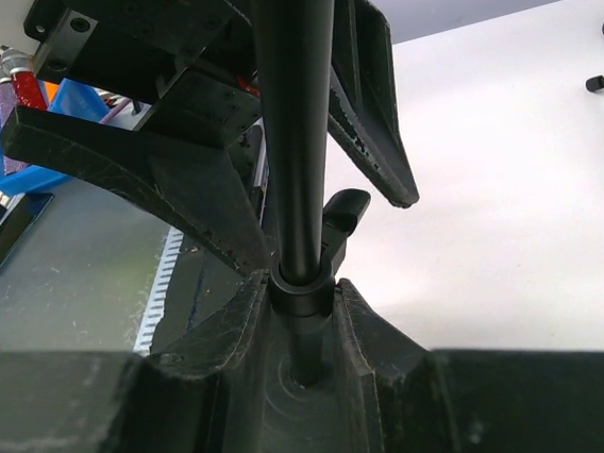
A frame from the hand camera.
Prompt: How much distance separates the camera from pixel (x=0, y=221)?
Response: I'd estimate 727 millimeters.

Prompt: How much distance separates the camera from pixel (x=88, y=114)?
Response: I'd estimate 797 millimeters.

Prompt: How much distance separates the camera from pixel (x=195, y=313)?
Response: I'd estimate 476 millimeters.

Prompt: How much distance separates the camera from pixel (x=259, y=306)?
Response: I'd estimate 110 millimeters.

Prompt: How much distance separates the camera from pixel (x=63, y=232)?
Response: I'd estimate 655 millimeters.

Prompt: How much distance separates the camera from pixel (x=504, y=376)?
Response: I'd estimate 32 millimeters.

